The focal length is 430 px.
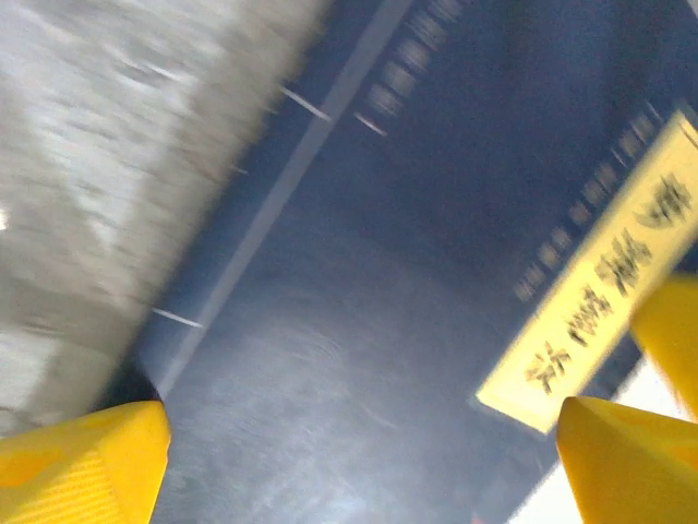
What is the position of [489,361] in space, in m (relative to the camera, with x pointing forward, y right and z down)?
(0.119, 0.038, 0.028)

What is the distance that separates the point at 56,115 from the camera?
74 mm

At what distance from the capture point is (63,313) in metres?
0.087

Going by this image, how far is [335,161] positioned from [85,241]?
0.052m

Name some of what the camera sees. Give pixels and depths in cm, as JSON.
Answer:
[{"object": "cover", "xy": [382, 272], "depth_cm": 10.2}]

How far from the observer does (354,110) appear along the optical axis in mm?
88

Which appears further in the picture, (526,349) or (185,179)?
(526,349)

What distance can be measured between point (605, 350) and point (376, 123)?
100 mm

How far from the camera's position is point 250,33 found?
79 millimetres

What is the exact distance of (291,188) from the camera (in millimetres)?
90

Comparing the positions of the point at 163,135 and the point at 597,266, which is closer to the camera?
the point at 163,135

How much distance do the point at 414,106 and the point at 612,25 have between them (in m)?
0.051

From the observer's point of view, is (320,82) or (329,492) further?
(329,492)

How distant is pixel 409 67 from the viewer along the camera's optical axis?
8.8 cm

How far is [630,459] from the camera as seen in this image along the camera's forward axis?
6.9 centimetres

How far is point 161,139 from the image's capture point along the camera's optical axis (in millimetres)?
81

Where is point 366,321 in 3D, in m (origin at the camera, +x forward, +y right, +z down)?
(0.105, 0.003, 0.014)

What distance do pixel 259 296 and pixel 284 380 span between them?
2.3 centimetres
